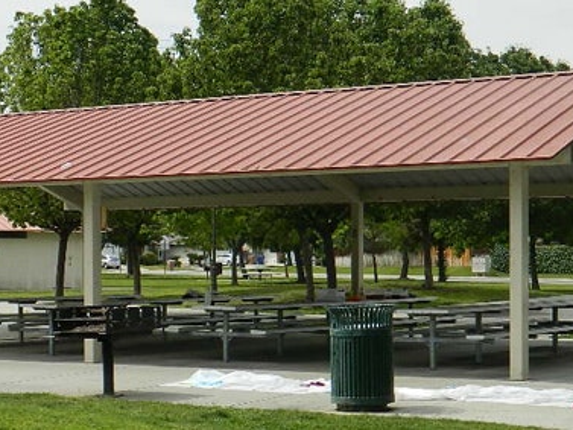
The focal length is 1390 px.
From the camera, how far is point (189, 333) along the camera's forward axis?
21.9 meters

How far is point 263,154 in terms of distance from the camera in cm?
1794

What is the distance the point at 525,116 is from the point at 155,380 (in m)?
5.50

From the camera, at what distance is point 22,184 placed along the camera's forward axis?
739 inches

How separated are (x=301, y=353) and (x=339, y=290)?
21.5 ft

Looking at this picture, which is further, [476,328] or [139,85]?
[139,85]

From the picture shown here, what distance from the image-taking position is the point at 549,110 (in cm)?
1706

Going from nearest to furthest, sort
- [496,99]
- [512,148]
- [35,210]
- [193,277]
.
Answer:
1. [512,148]
2. [496,99]
3. [35,210]
4. [193,277]

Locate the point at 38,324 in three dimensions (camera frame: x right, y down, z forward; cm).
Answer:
(-402, 178, 2245)

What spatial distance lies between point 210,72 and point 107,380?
2198cm

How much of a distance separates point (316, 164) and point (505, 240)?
139 ft

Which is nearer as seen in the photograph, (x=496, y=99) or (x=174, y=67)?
(x=496, y=99)

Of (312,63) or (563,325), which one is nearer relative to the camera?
(563,325)

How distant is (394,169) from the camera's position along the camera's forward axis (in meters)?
16.0

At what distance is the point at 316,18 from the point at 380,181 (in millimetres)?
13490

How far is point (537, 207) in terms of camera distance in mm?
45837

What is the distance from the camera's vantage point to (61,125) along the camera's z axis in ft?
74.5

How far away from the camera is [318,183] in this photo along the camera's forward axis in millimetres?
24167

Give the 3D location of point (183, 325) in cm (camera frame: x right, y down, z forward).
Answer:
(-150, 161, 2017)

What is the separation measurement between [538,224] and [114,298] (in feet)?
80.5

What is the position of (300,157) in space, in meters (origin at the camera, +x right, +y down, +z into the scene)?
(0.17, -0.72, 17.43)

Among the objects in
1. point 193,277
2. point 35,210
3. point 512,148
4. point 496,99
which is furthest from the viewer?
point 193,277

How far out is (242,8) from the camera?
36.5 meters
